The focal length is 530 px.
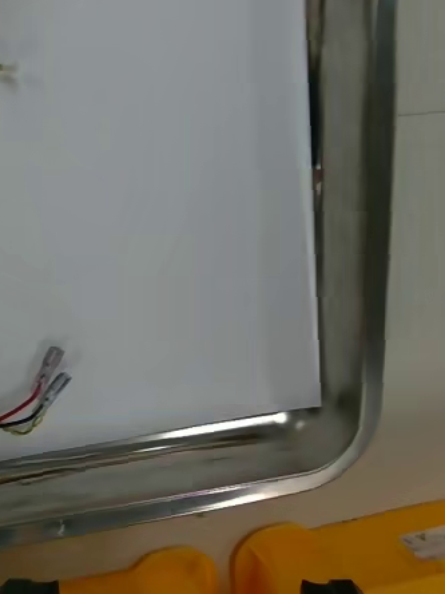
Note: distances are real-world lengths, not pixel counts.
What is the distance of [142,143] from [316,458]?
167 millimetres

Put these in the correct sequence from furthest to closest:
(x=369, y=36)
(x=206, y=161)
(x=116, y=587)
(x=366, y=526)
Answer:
(x=366, y=526)
(x=116, y=587)
(x=206, y=161)
(x=369, y=36)

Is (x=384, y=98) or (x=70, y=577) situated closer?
(x=384, y=98)

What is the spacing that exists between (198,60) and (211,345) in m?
0.124

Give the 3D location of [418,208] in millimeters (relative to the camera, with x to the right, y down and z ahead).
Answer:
(96, -43, 270)

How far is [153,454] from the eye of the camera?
0.849 feet

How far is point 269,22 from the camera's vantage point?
0.228 m

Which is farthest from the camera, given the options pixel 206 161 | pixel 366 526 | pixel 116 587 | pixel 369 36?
pixel 366 526

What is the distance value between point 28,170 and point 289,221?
11.7 cm

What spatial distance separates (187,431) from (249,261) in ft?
0.294

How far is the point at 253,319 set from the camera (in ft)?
0.841

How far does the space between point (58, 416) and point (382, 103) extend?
0.636ft

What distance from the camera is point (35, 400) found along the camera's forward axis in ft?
0.775

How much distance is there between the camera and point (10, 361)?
229 millimetres

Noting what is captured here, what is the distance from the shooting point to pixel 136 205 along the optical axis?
22.9 centimetres

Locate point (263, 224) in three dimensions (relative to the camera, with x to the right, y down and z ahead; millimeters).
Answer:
(19, -33, 247)

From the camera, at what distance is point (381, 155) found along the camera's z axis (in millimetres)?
223

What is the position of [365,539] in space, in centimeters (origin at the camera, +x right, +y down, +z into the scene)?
(7.9, 13.4, 28.6)

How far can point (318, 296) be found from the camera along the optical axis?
262 mm

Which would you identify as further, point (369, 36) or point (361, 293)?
point (361, 293)

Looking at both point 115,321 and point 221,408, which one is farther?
point 221,408

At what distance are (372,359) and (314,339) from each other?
0.033 meters

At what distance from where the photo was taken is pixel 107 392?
9.64 inches
